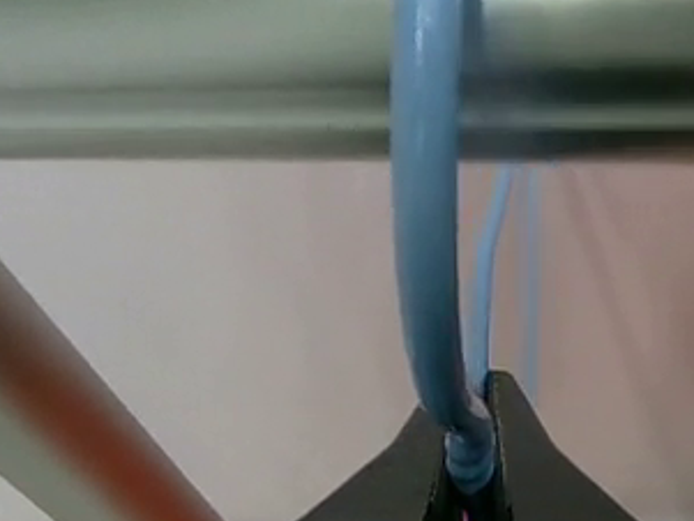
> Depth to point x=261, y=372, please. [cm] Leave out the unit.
47.1
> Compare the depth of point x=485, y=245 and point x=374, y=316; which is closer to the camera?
point x=485, y=245
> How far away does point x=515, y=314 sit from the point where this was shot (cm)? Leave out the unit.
40.8
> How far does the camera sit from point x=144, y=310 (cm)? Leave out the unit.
44.7
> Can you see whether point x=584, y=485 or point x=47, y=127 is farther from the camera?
point x=584, y=485
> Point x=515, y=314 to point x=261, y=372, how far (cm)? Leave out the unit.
13.9
